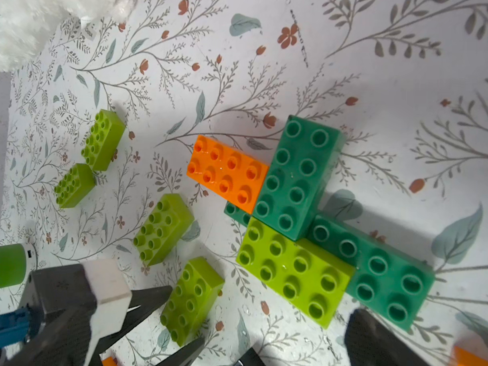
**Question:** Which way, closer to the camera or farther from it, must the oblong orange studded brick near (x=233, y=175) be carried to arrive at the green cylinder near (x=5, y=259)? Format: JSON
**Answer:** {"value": "farther"}

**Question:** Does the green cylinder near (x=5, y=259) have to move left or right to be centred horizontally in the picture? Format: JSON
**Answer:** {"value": "right"}

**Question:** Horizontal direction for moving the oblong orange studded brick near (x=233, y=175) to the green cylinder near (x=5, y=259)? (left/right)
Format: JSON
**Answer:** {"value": "left"}

